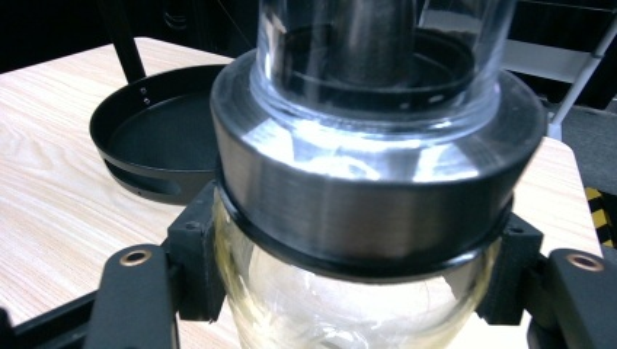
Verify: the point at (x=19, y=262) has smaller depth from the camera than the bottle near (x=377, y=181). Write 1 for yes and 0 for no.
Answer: 0
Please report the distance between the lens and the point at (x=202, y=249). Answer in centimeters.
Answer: 7.2 centimeters
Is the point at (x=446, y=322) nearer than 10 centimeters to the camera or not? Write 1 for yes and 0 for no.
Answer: 1
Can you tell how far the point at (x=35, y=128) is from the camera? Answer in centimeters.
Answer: 38.2 centimeters
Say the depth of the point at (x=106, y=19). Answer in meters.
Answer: 0.345 meters
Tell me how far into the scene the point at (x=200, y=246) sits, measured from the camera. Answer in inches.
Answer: 2.8 inches
